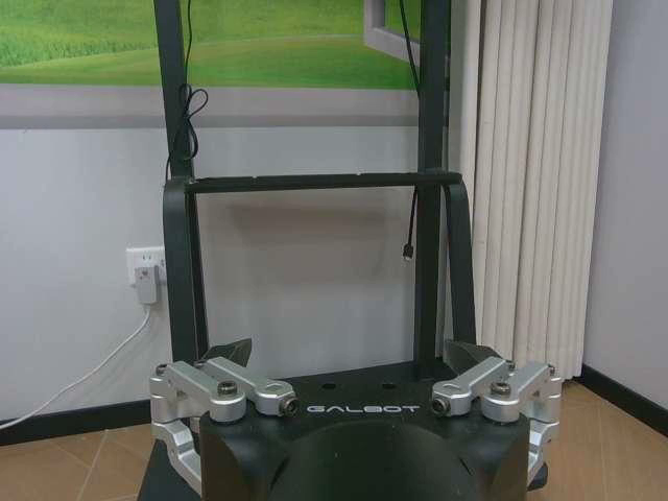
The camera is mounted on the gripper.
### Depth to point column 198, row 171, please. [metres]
0.914 meters

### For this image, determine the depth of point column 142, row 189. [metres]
0.890 meters

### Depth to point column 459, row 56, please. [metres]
0.907 meters

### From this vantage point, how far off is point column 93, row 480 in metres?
0.819 meters

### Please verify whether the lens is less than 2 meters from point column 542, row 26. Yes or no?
Yes

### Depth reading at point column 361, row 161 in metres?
0.999 meters

